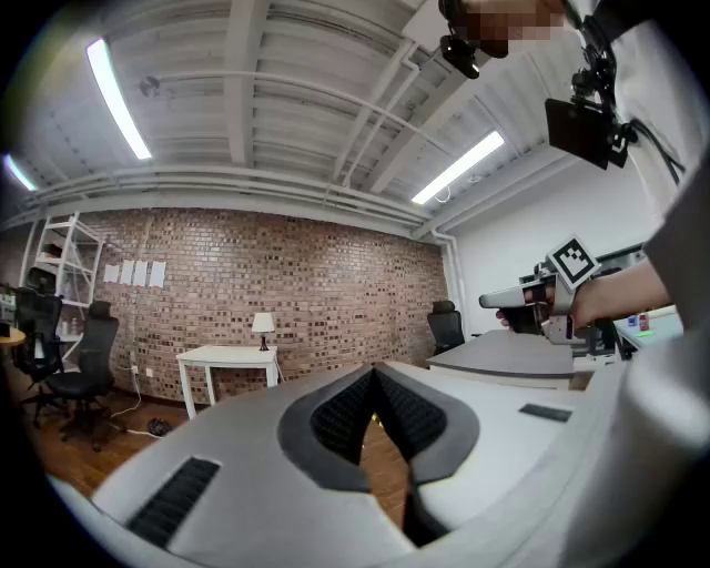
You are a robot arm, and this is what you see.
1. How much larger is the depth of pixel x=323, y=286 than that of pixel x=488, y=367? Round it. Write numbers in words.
One hundred thirty-five centimetres.
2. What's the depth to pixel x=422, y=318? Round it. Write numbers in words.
Two hundred sixty-three centimetres.
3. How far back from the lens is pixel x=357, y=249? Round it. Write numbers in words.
Two hundred thirty-five centimetres.
